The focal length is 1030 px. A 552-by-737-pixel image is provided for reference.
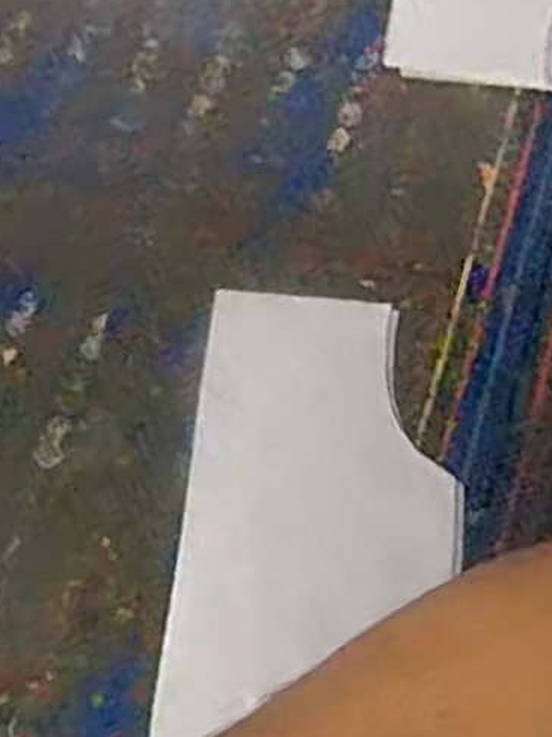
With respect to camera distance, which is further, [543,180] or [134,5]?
[134,5]

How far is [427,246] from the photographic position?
69.5 cm

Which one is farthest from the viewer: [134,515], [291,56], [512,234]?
[291,56]

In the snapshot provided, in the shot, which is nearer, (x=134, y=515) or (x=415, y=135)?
(x=134, y=515)

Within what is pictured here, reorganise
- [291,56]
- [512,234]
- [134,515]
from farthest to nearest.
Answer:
[291,56], [512,234], [134,515]

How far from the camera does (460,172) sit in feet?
2.384

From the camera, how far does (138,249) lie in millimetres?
688

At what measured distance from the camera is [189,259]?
2.252ft

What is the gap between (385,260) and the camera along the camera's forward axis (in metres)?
0.688

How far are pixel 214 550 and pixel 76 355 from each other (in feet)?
0.518

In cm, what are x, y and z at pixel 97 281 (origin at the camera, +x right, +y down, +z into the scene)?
(-11.6, -5.5, 67.5)

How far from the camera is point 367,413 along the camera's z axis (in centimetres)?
62.0

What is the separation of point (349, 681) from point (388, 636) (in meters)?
0.023

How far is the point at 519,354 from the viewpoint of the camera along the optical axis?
2.151 feet

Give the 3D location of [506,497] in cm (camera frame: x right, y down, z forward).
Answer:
(13.5, 7.7, 61.2)

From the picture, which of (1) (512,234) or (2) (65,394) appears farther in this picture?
(1) (512,234)

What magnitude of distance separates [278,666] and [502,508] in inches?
6.38

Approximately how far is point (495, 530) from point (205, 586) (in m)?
0.173

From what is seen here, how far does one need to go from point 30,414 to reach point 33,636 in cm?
14.0

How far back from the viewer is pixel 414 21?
78.4cm

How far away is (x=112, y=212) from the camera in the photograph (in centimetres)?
70.2

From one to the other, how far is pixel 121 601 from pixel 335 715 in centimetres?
20.7

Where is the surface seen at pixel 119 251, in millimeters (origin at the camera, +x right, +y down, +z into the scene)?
(-103, -76, 687)
